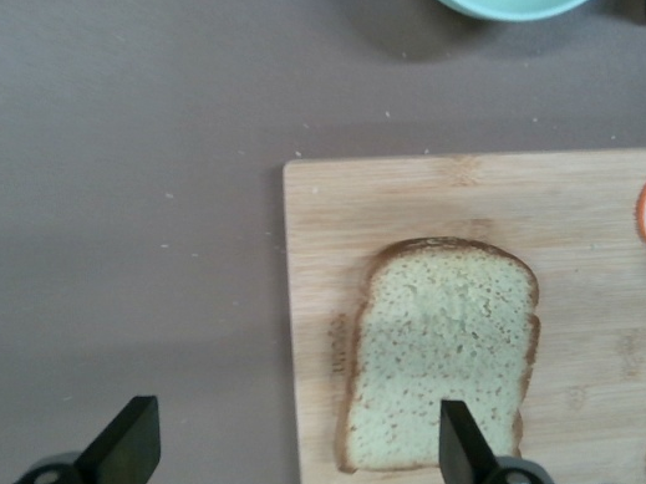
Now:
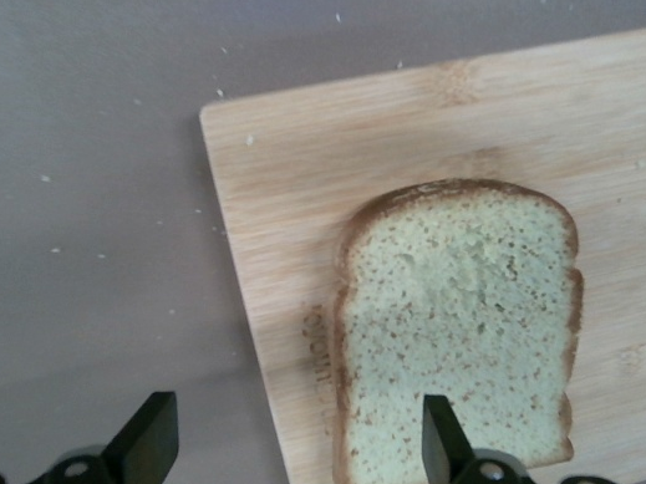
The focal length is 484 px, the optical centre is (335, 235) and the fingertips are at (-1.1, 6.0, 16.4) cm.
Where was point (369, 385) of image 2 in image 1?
[371, 377]
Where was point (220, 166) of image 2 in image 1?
[291, 205]
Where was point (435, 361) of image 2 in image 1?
[422, 368]
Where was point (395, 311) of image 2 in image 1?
[398, 325]
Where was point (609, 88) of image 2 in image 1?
[575, 189]
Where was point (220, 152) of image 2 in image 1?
[293, 195]
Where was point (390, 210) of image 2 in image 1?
[404, 253]
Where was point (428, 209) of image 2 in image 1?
[432, 256]
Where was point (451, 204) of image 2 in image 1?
[448, 255]
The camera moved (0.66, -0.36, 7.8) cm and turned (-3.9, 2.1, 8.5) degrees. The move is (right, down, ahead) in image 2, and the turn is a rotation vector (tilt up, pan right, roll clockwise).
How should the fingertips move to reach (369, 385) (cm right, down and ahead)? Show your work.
Match in image 1: (371, 377)
Lens distortion: small
With the camera's turn undone = (371, 377) rotated by (3.9, -2.1, -8.5) degrees = (371, 336)
Shift in y = 336 - 385 = -49 px
Pixels from centre = 336 - 235 = 101 px
Depth = (focal length * move down - pixels from centre * move ahead) / shift = (484 * (-0.36) - 101 * 7.8) / (-49) = (-174.24 - 787.8) / (-49) = -962.04 / (-49) = 19.6 cm
Right of the camera = (x - centre x) * depth / focal length = (369 - 335) * 19.6 / 484 = 1.4 cm
Down from the camera = (y - centre y) * depth / focal length = (385 - 235) * 19.6 / 484 = 6.1 cm
Offset = (right, down, depth) - fingertips = (1.4, 6.1, 19.6) - (-1.1, 6.0, 16.4) = (2.5, 0.1, 3.2) cm
Between the fingers? no
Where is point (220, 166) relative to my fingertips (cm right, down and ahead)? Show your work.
Match in image 1: (291, 205)
Lens distortion: small
With the camera's turn undone = (291, 205) rotated by (3.9, -2.1, -8.5) degrees = (266, 180)
Shift in x = 266 - 220 = 46 px
Pixels from centre = 266 - 335 = -69 px
Depth = (focal length * move right - pixels from centre * move ahead) / shift = (484 * 0.66 - (-69) * 7.8) / 46 = (319.44 - (-538.2)) / 46 = 857.64 / 46 = 18.6 cm
Right of the camera = (x - centre x) * depth / focal length = (220 - 335) * 18.6 / 484 = -4.4 cm
Down from the camera = (y - centre y) * depth / focal length = (166 - 235) * 18.6 / 484 = -2.7 cm
Offset = (right, down, depth) - fingertips = (-4.4, -2.7, 18.6) - (-1.1, 6.0, 16.4) = (-3.3, -8.7, 2.2) cm
Between the fingers? no
